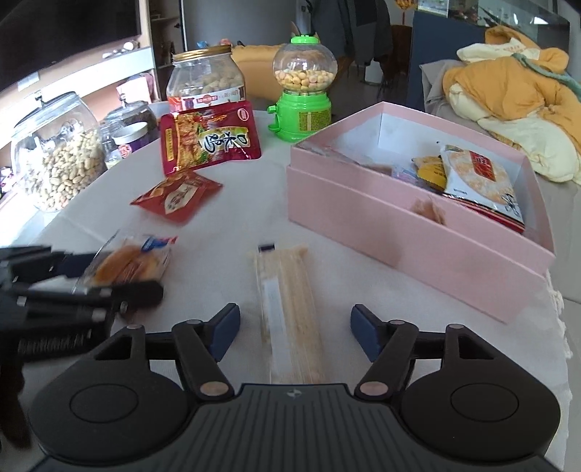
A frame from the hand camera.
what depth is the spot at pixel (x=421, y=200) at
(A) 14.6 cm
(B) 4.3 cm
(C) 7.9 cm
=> A
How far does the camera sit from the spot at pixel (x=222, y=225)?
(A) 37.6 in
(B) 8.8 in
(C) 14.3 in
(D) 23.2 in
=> B
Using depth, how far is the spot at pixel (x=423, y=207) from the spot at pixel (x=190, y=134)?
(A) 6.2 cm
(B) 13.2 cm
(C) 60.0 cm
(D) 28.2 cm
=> D
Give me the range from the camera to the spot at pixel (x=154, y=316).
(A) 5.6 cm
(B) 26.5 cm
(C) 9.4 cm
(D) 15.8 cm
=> D
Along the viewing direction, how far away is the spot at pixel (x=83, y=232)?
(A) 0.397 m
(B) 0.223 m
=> B
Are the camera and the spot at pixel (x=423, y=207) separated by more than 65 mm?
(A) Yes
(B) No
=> A
